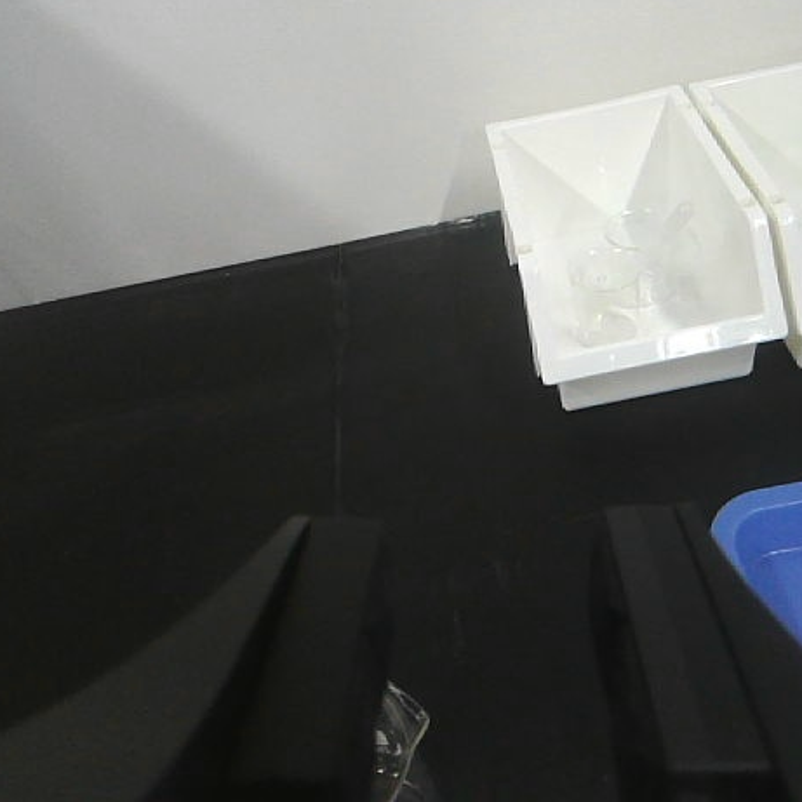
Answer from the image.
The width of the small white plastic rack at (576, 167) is 152 mm.
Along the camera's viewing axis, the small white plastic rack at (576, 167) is 679 mm out.
